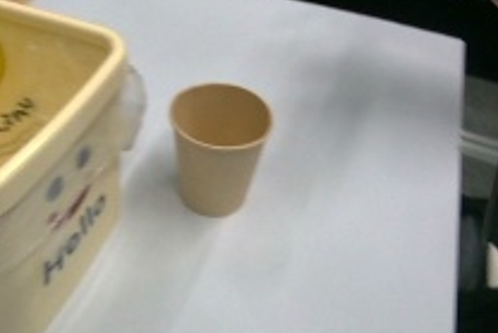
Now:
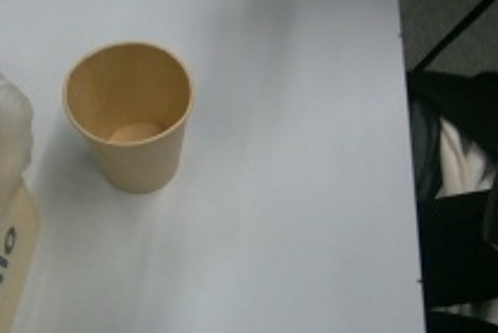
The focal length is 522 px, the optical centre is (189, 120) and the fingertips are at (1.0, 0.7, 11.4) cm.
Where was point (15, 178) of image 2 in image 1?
[116, 154]
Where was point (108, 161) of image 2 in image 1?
[190, 170]
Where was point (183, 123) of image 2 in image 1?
[260, 145]
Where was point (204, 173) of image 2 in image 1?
[266, 211]
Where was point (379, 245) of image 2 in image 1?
[416, 304]
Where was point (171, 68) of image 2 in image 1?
[258, 108]
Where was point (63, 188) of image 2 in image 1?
[143, 197]
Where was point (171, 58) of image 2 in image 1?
[260, 101]
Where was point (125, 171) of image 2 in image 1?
[201, 185]
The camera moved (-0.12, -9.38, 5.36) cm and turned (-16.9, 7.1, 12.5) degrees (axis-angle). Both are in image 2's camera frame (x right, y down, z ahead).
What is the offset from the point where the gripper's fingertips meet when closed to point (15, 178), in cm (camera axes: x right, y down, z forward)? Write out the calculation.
Match in image 1: (116, 154)
Lens distortion: small
Corrected for the turn = (116, 154) rotated by (16.9, -7.1, -12.5) degrees = (39, 21)
Parallax in y = 21 - 178 = -157 px
Pixels from centre = 21 - 120 = -99 px
Depth = (focal length × move down - pixels from centre × move ahead) / parallax = (522 × (-9.38) - (-99) × 5.36) / (-157) = (-4896.36 - (-530.64)) / (-157) = -4365.72 / (-157) = 27.8 cm
Right of the camera = (x - centre x) × depth / focal length = (15 - 189) × 27.8 / 522 = -9.3 cm
Down from the camera = (y - centre y) × depth / focal length = (178 - 120) × 27.8 / 522 = 3.1 cm
Offset = (right, down, depth) - fingertips = (-9.3, 3.1, 27.8) - (1.0, 0.7, 11.4) = (-10.3, 2.4, 16.4) cm
Would closing now pinch that exact spot? no
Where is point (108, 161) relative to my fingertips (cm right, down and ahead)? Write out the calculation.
Match in image 1: (190, 170)
Lens distortion: small
Corrected for the turn = (190, 170) rotated by (16.9, -7.1, -12.5) degrees = (119, 21)
Parallax in y = 21 - 161 = -140 px
Pixels from centre = 21 - 120 = -99 px
Depth = (focal length × move down - pixels from centre × move ahead) / parallax = (522 × (-9.38) - (-99) × 5.36) / (-140) = (-4896.36 - (-530.64)) / (-140) = -4365.72 / (-140) = 31.2 cm
Right of the camera = (x - centre x) × depth / focal length = (108 - 189) × 31.2 / 522 = -4.8 cm
Down from the camera = (y - centre y) × depth / focal length = (161 - 120) × 31.2 / 522 = 2.5 cm
Offset = (right, down, depth) - fingertips = (-4.8, 2.5, 31.2) - (1.0, 0.7, 11.4) = (-5.8, 1.8, 19.8) cm
Would closing now pinch that exact spot? no
